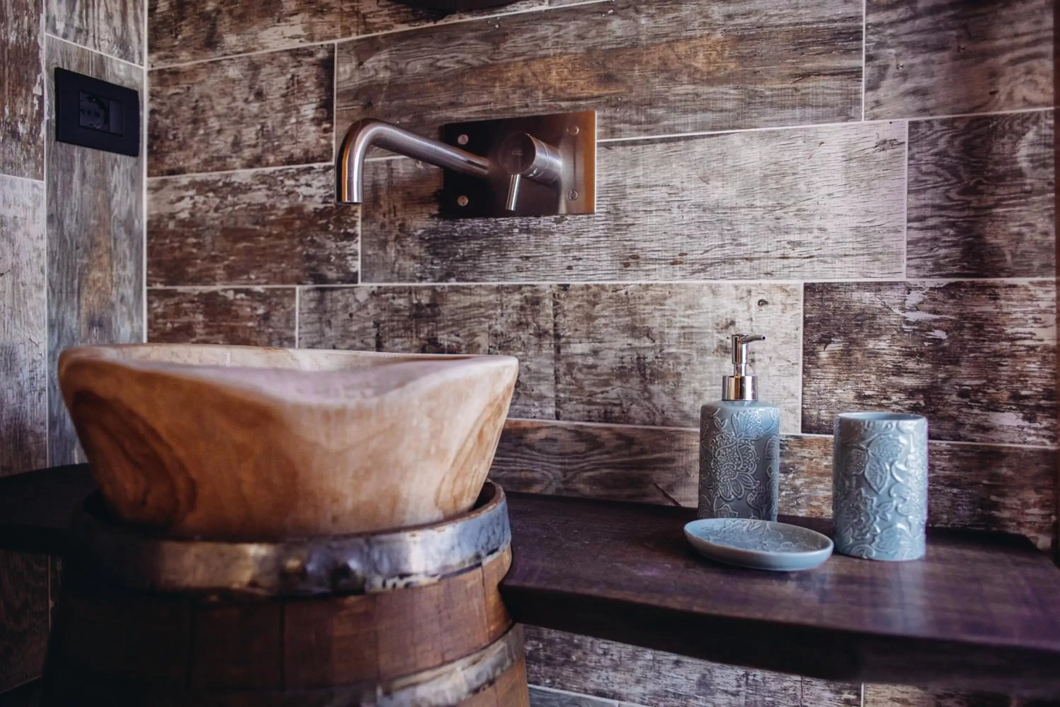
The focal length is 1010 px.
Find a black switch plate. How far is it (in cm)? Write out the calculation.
Location: (96, 114)
Endpoints: (55, 88), (139, 140)
Apparent size = sqrt((139 - 55)**2 + (140 - 88)**2) = 99 px
Actual size ~ 11.2 cm
Distance from the camera = focal length * actual size / apparent size = 1010 * 11.2 / 99 = 114.3 cm
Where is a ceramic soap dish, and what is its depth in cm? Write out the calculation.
Location: (759, 544)
Endpoints: (685, 534), (831, 552)
Apparent size = sqrt((831 - 685)**2 + (552 - 534)**2) = 147 px
Actual size ~ 11.4 cm
Distance from the camera = focal length * actual size / apparent size = 1010 * 11.4 / 147 = 78.3 cm
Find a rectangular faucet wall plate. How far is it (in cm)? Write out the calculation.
Location: (524, 161)
Endpoints: (444, 180), (595, 155)
Apparent size = sqrt((595 - 444)**2 + (180 - 155)**2) = 153 px
Actual size ~ 15.5 cm
Distance from the camera = focal length * actual size / apparent size = 1010 * 15.5 / 153 = 102.3 cm
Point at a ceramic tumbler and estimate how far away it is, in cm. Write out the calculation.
Location: (880, 484)
Endpoints: (879, 412), (881, 559)
Apparent size = sqrt((881 - 879)**2 + (559 - 412)**2) = 147 px
Actual size ~ 11.3 cm
Distance from the camera = focal length * actual size / apparent size = 1010 * 11.3 / 147 = 77.6 cm
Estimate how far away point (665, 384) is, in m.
0.993
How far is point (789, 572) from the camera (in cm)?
75.4
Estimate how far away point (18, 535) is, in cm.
85.5
